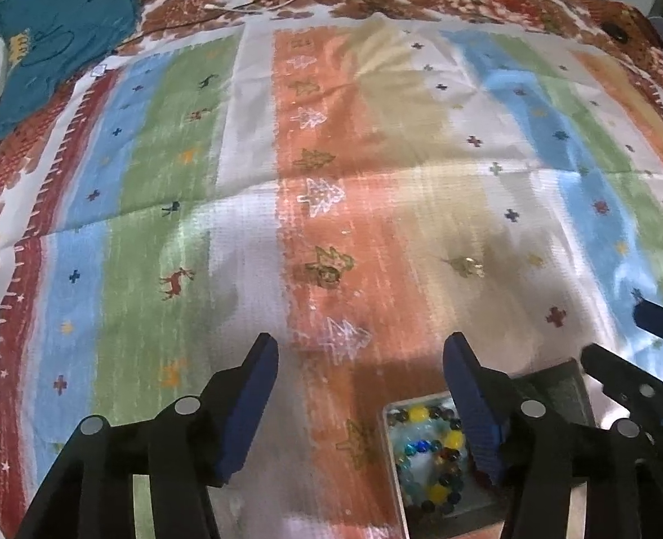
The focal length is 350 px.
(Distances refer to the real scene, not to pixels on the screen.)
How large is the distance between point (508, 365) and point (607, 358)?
0.138 metres

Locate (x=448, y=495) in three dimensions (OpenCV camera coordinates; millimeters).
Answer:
(80, 163, 199)

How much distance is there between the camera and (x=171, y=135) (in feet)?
1.253

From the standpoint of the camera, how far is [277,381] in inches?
9.74

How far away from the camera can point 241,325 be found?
26.9cm

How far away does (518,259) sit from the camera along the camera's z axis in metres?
0.299

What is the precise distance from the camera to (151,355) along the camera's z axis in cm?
25.9

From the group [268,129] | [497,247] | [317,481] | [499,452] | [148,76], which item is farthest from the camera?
[148,76]

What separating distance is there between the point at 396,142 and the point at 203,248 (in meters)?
0.236

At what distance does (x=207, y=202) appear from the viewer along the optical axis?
0.312 meters

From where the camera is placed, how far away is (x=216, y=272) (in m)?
0.293

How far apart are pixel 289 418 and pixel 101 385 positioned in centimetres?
17.2

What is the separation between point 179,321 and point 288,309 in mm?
95

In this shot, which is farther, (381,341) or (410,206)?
(410,206)

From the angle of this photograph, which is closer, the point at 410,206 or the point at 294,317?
the point at 294,317

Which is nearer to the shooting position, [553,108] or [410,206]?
[410,206]

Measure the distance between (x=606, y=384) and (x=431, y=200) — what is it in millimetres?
249

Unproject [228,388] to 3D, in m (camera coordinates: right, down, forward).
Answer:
(-0.030, 0.034, 0.093)

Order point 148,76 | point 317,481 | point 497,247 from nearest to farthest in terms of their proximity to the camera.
point 317,481 < point 497,247 < point 148,76

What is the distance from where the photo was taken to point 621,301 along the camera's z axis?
27.3cm

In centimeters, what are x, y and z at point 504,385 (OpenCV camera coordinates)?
(4.8, 3.3, 8.5)

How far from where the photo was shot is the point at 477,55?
47.9 cm

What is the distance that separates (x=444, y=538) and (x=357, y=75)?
0.516 m
